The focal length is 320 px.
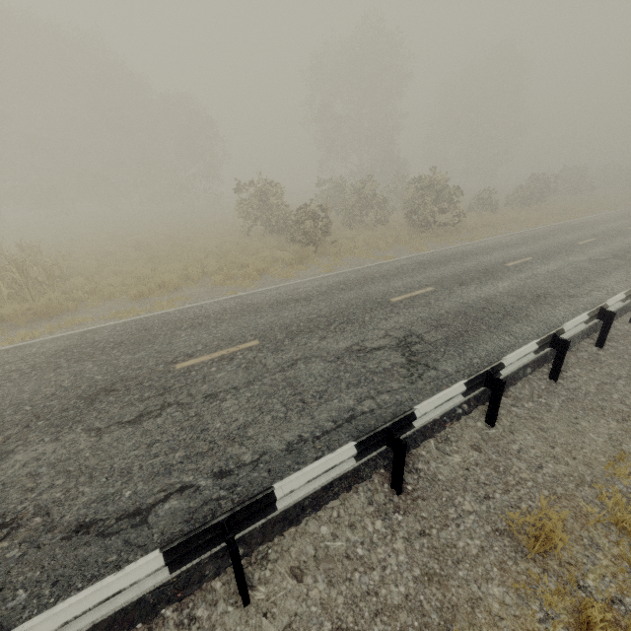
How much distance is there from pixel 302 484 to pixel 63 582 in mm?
2459

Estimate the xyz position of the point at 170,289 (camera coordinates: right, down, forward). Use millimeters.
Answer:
(-5222, -938, 11328)

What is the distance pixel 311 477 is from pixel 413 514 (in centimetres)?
144

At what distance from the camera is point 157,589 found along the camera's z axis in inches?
119

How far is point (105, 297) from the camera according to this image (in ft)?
35.8

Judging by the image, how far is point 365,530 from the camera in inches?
140

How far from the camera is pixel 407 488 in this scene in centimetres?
399

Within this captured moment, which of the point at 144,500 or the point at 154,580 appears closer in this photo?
the point at 154,580

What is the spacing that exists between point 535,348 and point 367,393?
9.89ft

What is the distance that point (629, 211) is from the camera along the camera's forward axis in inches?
923

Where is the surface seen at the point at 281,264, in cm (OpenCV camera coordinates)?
(-154, -229, 1425)

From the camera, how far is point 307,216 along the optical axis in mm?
15648

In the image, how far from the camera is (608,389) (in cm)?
560

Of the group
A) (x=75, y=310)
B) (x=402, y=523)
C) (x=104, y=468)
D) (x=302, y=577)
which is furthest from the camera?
(x=75, y=310)

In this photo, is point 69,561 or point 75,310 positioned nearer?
point 69,561

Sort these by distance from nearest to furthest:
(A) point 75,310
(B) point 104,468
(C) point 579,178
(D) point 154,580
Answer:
(D) point 154,580 → (B) point 104,468 → (A) point 75,310 → (C) point 579,178

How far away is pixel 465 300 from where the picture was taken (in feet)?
29.2

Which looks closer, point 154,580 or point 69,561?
point 154,580

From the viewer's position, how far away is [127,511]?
3654 mm

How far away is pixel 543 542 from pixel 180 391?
17.4 ft
